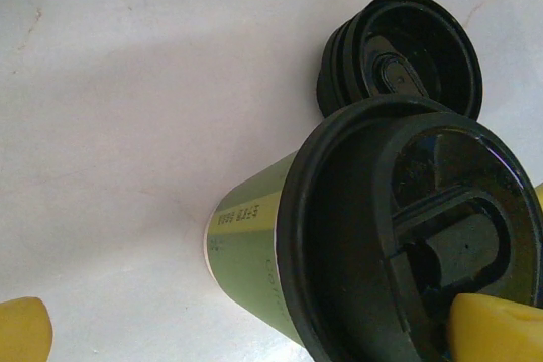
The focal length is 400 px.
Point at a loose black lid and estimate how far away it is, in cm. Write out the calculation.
Location: (403, 46)
Opposite edges: (323, 53), (476, 56)
Span in the image = √((476 − 323)² + (56 − 53)²) = 153 px
Real span ≈ 9.0 cm
Depth = focal length × real span ÷ span in the image = 400 × 9.0 ÷ 153 = 23.5 cm
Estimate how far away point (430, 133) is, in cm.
10.4
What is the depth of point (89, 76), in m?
0.189
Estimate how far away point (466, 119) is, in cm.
10.9
